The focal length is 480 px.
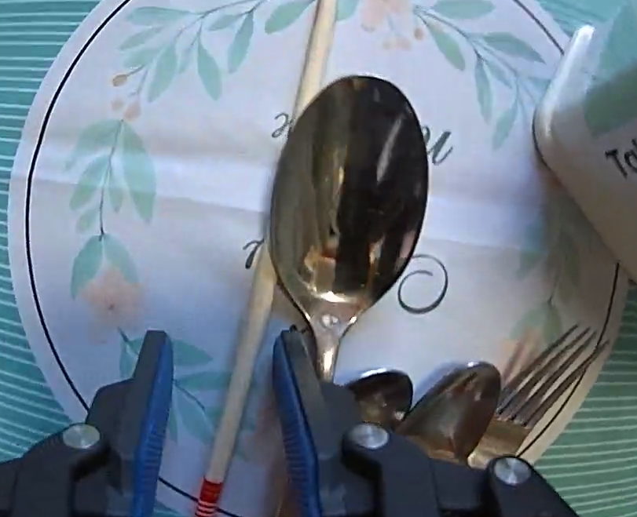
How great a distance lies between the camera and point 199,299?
0.122 metres

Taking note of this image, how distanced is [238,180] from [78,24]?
70 millimetres

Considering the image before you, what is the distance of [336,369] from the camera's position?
0.127m

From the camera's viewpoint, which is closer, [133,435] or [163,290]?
[133,435]

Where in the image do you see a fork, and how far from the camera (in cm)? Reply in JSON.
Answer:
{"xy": [547, 369], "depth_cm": 13.2}

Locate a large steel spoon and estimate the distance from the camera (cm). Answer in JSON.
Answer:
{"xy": [345, 190], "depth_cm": 11.9}

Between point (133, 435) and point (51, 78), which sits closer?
point (133, 435)

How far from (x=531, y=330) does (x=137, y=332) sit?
0.366 feet

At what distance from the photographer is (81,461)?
0.067m

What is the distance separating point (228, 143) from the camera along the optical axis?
0.404 feet

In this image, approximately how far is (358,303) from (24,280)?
3.62 inches

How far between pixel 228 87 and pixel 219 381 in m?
0.079

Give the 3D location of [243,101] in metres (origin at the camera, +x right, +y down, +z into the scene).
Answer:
(-0.020, -0.042, 0.124)

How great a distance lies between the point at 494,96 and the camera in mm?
131

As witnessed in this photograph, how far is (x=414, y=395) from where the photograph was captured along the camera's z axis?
0.421 ft

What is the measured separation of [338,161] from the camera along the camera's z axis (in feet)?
0.391

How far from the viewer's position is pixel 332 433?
8.6 centimetres

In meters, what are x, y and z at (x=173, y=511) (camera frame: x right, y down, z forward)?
(-0.039, 0.075, 0.123)
